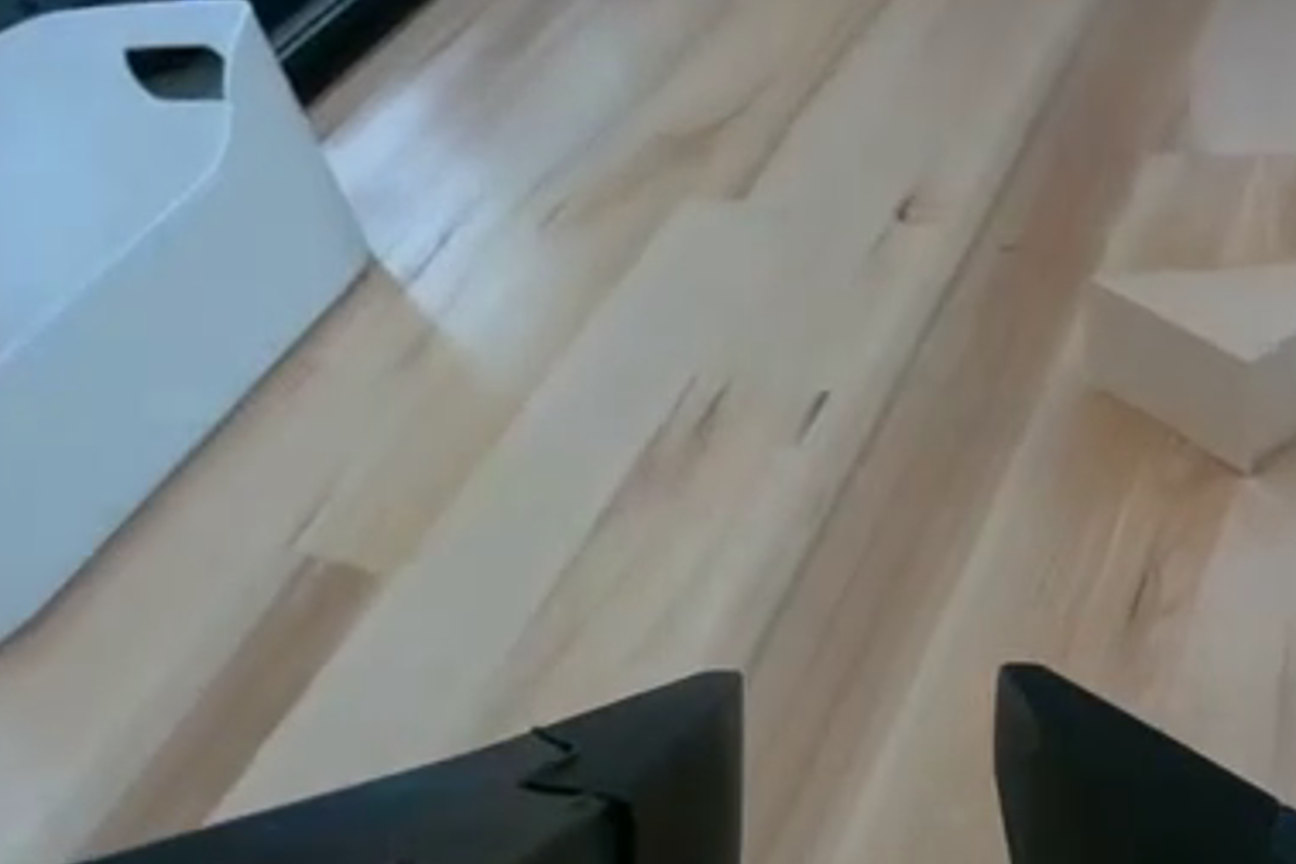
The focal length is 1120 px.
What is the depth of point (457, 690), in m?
0.239
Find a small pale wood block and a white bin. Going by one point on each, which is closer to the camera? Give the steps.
Small pale wood block: at (1236, 348), depth ≈ 19.9 cm
White bin: at (60, 228), depth ≈ 39.9 cm
Comparison: 19.9 < 39.9
Closer to the camera: small pale wood block
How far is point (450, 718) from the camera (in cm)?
23.4
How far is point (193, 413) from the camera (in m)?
0.321
